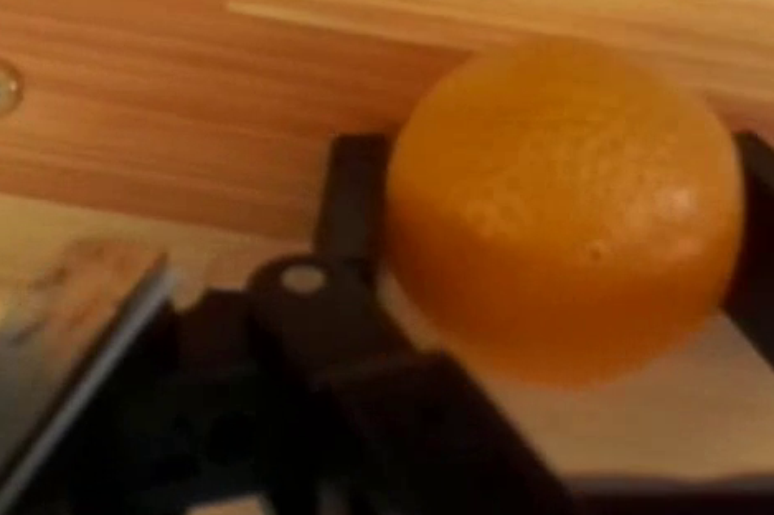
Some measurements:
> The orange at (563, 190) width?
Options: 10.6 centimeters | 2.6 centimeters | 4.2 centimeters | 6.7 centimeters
4.2 centimeters
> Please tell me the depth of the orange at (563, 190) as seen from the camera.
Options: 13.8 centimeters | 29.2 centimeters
13.8 centimeters
